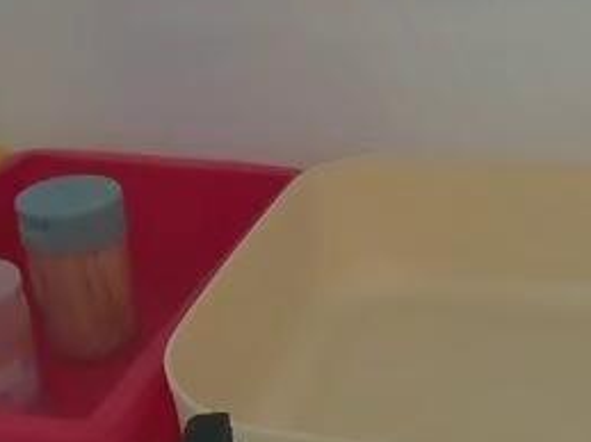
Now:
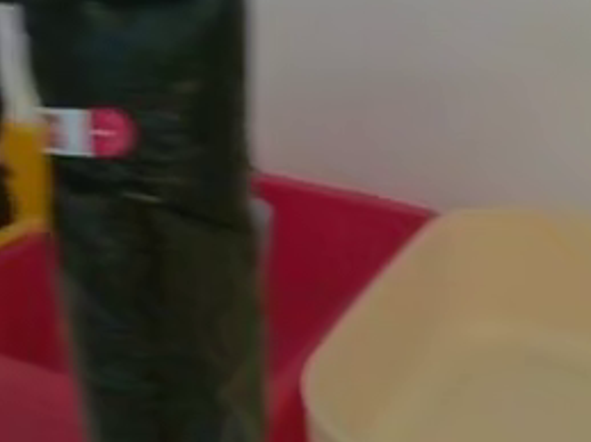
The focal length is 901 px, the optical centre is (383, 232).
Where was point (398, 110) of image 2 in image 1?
[251, 70]
